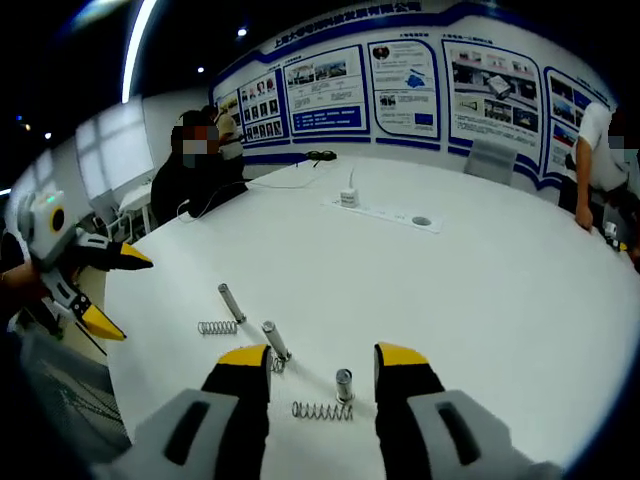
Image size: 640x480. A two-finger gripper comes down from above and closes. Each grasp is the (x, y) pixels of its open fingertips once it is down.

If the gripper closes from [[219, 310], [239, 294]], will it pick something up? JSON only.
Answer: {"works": true}

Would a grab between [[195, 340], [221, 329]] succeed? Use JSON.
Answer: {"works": false, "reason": "misses"}

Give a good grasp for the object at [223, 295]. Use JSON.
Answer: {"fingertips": [[212, 314], [250, 292]]}

